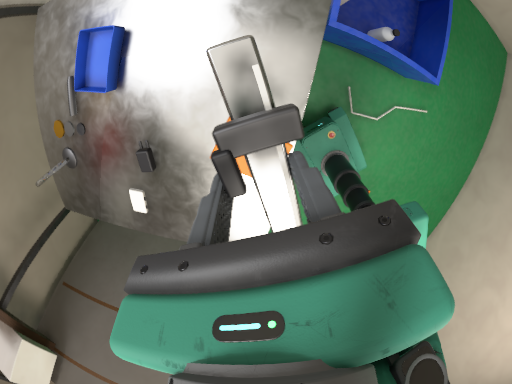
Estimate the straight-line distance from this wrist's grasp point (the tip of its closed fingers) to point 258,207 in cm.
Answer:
47.4

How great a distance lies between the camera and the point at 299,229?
6.4 cm

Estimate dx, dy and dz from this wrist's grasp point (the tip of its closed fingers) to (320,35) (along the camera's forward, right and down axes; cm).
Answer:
(18.3, 14.3, -34.0)

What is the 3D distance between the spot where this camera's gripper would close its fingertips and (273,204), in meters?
0.029

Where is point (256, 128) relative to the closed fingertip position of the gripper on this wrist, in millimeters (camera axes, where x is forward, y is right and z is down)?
(-41, -3, -22)

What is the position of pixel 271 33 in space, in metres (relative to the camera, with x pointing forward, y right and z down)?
(0.341, 0.034, -0.351)

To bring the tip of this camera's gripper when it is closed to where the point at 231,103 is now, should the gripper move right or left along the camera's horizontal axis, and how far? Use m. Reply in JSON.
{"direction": "left", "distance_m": 0.018}

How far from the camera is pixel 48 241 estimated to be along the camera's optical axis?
107.9cm

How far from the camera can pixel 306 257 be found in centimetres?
5.5

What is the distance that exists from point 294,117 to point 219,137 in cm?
4.5

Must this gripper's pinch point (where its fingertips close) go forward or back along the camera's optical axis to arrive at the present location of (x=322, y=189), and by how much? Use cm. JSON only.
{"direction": "back", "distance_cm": 5.5}

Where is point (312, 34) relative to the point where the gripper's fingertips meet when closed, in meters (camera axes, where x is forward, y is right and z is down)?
(0.184, 0.124, -0.340)

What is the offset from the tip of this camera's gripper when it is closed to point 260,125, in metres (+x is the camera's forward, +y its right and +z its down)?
(-0.042, 0.000, -0.023)

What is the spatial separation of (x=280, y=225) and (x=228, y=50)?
0.470 feet

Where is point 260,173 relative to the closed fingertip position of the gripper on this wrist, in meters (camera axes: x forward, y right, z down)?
(-0.009, 0.000, 0.001)

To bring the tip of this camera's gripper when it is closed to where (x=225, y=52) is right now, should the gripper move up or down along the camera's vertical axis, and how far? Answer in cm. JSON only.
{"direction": "up", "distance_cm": 6.6}

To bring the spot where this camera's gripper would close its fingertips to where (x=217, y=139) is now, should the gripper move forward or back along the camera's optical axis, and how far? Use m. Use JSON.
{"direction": "back", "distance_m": 0.039}

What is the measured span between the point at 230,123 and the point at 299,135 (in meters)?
0.042

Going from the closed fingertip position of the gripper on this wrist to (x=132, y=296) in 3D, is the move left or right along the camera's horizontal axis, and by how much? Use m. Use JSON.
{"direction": "left", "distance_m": 0.050}

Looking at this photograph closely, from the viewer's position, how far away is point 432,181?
1.500m
